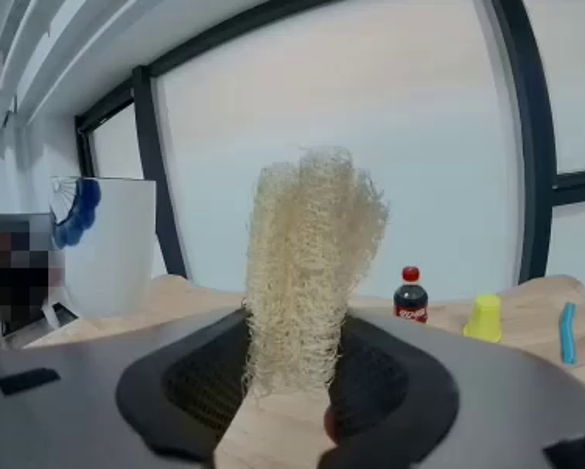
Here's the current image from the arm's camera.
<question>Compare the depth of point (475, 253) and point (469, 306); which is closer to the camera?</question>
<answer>Point (469, 306).</answer>
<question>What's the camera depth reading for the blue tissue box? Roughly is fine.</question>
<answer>Not found.</answer>
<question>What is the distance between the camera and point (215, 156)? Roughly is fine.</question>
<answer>104 cm.</answer>
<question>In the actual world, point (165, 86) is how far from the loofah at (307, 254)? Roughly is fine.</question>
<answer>141 cm.</answer>
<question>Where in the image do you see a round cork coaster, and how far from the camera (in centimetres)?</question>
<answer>Can't see any round cork coaster.</answer>
